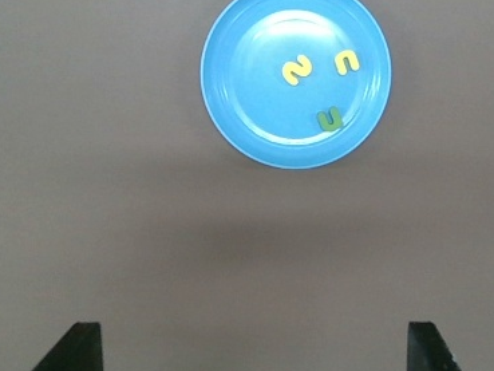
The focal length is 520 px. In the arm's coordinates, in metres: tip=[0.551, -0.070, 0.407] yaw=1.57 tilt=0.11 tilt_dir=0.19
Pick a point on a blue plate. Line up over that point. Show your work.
Blue plate: at (295, 56)
Spot straight below the gripper: (271, 121)
Offset right in the picture ≈ 0.027 m
Offset up in the picture ≈ 0.069 m
Picture right, in the arm's axes = (cos(yaw), sin(yaw)) = (cos(1.57), sin(1.57)) = (0.001, 1.000)
Picture up, in the arm's axes = (-sin(yaw), cos(yaw)) = (-1.000, 0.001)
Move = offset right * picture right + offset up * picture up = 0.027 * (0.001, 1.000) + 0.069 * (-1.000, 0.001) = (-0.069, 0.027) m
Target = tip + move = (0.551, -0.070) + (-0.069, 0.027) = (0.482, -0.043) m
Distance to move = sqrt((-0.069)^2 + 0.027^2) = 0.074 m
Already lined up (within 0.02 m)? 0.074 >= 0.02, so no
